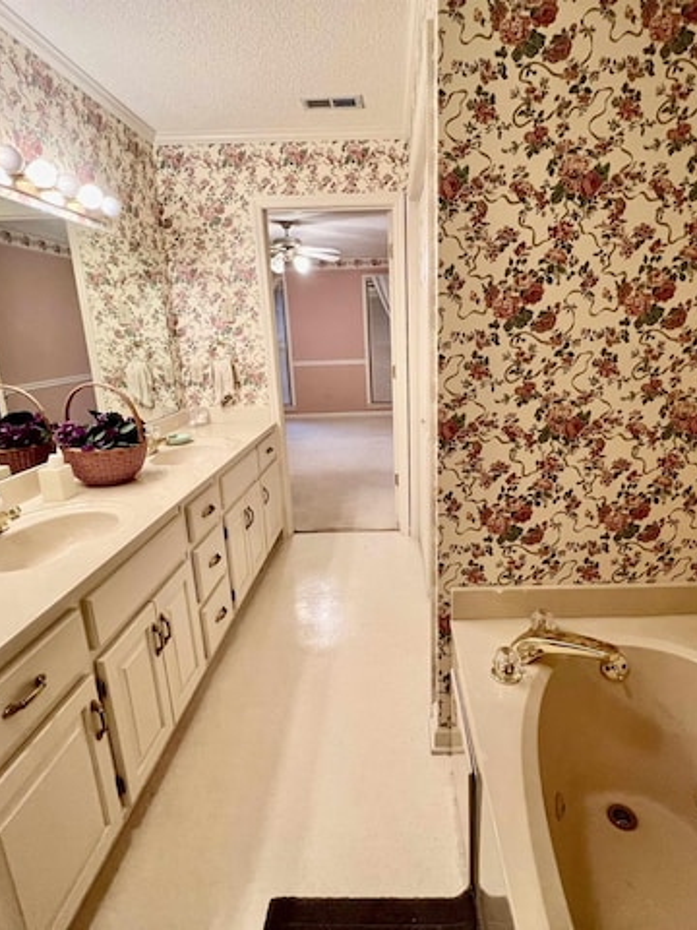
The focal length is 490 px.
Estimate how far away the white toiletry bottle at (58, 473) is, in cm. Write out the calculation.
Opposite edges: (48, 455), (71, 497)
Physical size: about 15.4 cm
Size in pixels = sqrt((71 - 48)^2 + (497 - 455)^2) = 48 px
Depth = focal length * physical size / size in pixels = 490 * 15.4 / 48 = 157.2 cm
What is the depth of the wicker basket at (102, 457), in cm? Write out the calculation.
Opposite edges: (102, 382), (102, 488)
Physical size: about 35.7 cm
Size in pixels = 488 - 382 = 106 px
Depth = focal length * physical size / size in pixels = 490 * 35.7 / 106 = 165.0 cm
